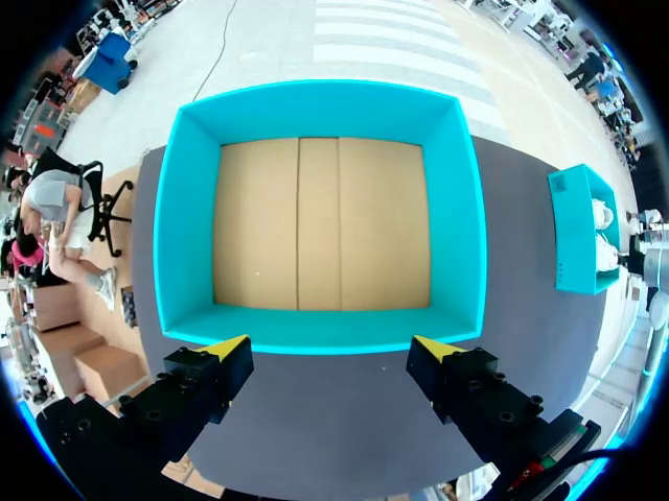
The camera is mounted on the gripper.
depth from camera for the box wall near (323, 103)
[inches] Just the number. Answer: 10
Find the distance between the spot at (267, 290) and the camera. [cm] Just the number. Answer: 33
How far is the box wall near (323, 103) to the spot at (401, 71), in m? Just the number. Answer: 0.37
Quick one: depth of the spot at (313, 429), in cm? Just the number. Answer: 34
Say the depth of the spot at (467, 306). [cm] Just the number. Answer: 22
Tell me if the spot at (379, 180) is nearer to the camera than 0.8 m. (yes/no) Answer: Yes.
